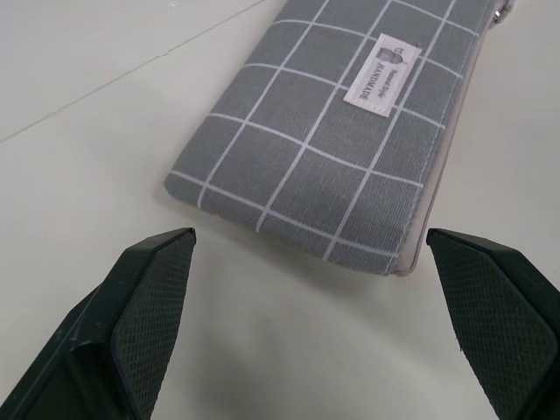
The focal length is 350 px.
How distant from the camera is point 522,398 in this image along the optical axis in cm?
6.3

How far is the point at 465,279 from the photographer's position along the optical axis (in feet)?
0.275

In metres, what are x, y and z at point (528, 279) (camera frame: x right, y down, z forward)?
(0.049, 0.013, 0.067)

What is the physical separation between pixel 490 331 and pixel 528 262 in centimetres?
1.7

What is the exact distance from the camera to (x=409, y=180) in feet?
0.501

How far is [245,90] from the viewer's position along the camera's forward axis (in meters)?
0.189

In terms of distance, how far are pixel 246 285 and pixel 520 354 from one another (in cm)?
10.8

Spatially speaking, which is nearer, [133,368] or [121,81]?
[133,368]

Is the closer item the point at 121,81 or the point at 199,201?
the point at 199,201

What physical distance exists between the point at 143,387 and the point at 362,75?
0.170 metres

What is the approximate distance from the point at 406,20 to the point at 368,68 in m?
0.046

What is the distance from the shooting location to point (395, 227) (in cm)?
14.3

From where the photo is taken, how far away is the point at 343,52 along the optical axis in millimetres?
190

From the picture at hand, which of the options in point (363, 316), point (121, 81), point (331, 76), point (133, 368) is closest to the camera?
point (133, 368)

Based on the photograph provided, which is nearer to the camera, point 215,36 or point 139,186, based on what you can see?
point 139,186

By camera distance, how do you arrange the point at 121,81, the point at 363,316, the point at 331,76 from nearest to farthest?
the point at 363,316 → the point at 331,76 → the point at 121,81

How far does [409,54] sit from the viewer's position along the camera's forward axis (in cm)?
18.6

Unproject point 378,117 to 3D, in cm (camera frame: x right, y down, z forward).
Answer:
(4.9, -4.6, 16.9)

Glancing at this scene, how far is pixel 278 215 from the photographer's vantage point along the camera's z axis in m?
0.152

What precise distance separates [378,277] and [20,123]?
252 mm

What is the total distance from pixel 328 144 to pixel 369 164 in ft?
0.070

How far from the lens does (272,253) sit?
16.1cm

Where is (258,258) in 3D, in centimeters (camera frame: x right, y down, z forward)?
(-0.9, 2.2, 16.0)
